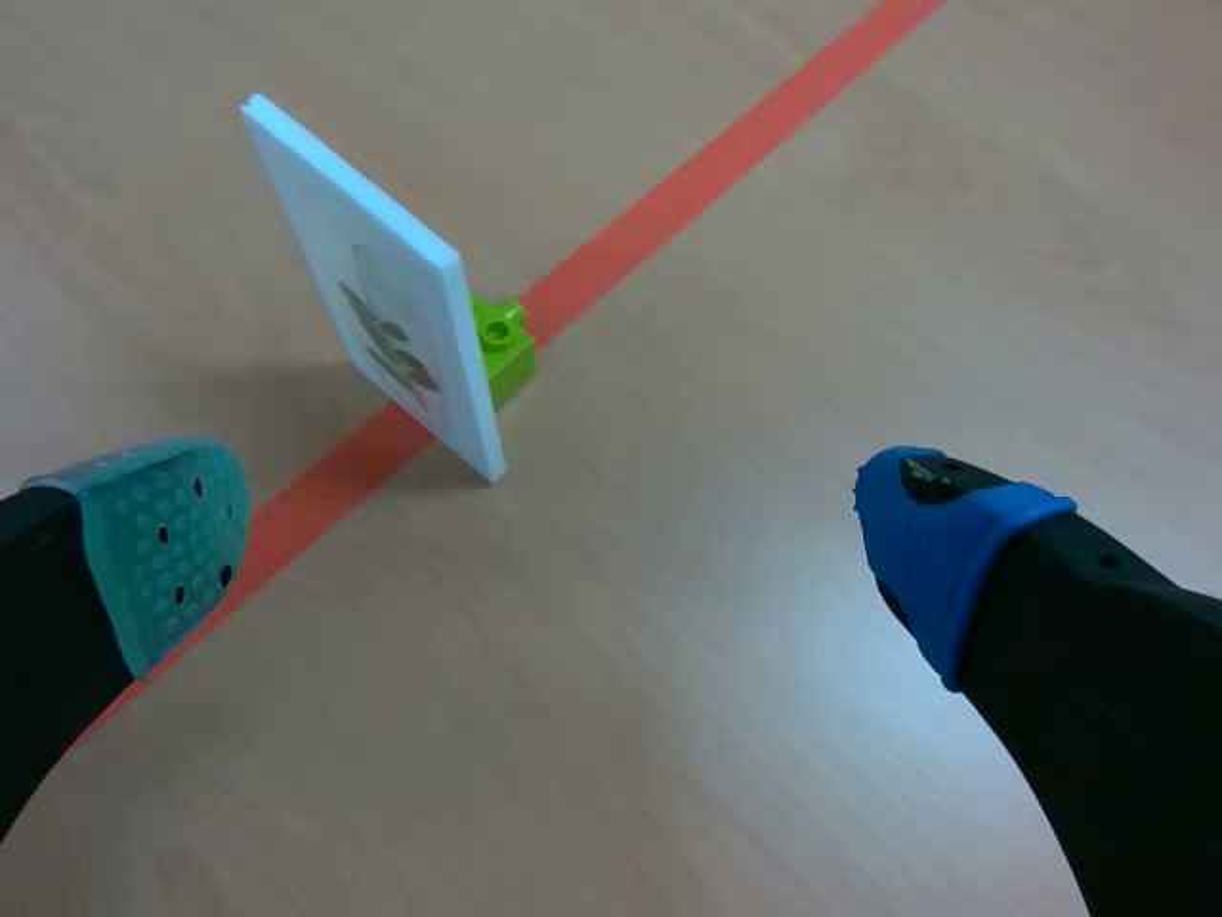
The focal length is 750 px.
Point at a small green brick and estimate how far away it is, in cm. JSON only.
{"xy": [506, 348], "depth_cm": 22.7}
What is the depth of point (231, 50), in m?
0.313
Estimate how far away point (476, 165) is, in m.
0.290
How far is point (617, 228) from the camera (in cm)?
27.8
